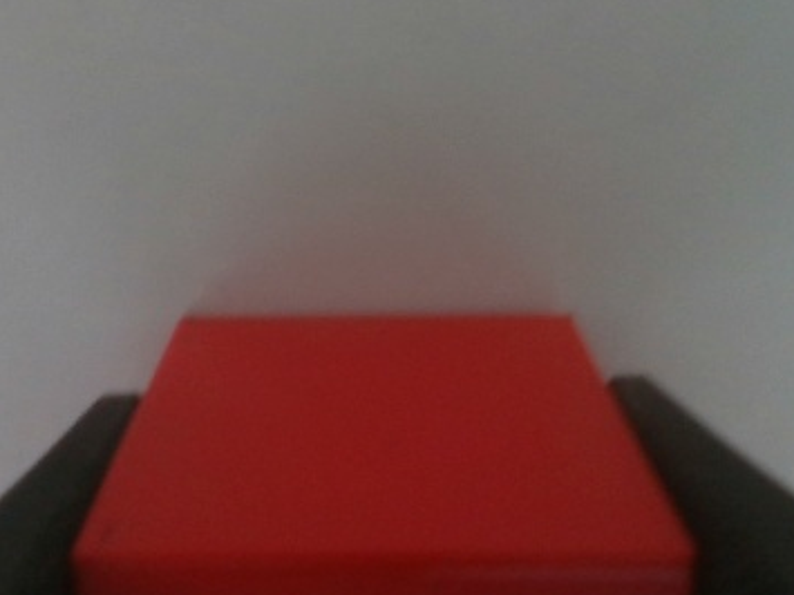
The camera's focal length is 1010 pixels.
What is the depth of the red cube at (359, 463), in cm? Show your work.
Physical size ≈ 5.1 cm
Opposite edges: (112, 463), (647, 463)
Apparent size = 647 - 112 = 535 px
Depth = focal length × physical size / apparent size = 1010 × 5.1 / 535 = 9.6 cm
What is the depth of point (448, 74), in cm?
12.3
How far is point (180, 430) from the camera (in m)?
0.099
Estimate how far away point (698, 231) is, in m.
0.130
